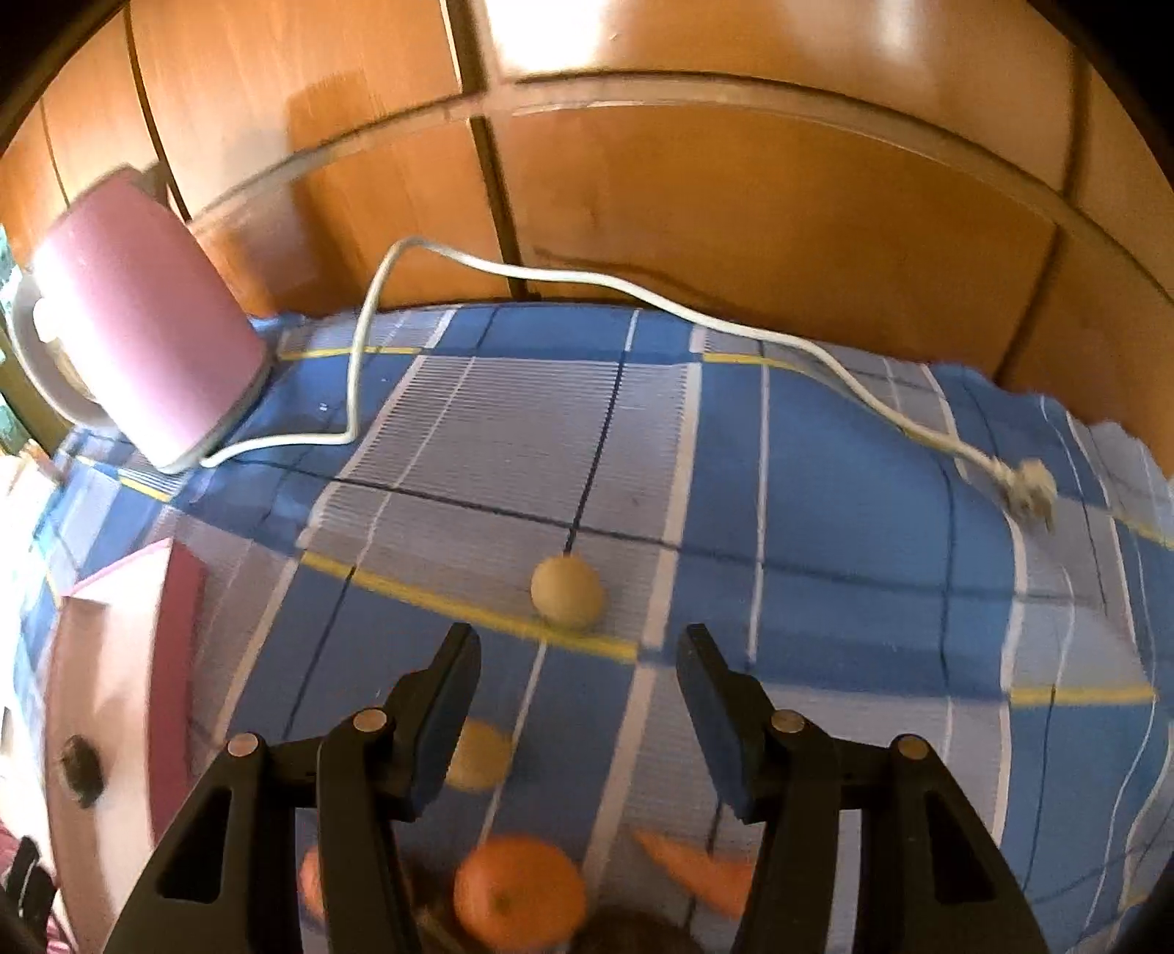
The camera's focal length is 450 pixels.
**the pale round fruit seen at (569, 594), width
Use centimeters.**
About 2.6 cm.

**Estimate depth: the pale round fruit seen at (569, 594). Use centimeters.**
Looks like 16.0 cm.

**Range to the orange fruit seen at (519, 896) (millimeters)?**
Around 91 mm.

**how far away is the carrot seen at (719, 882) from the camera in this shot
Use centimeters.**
The camera is 10.1 cm from the carrot seen at (719, 882).

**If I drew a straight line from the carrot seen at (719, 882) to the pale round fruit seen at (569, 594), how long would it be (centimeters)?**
Around 11.5 cm, point to point.

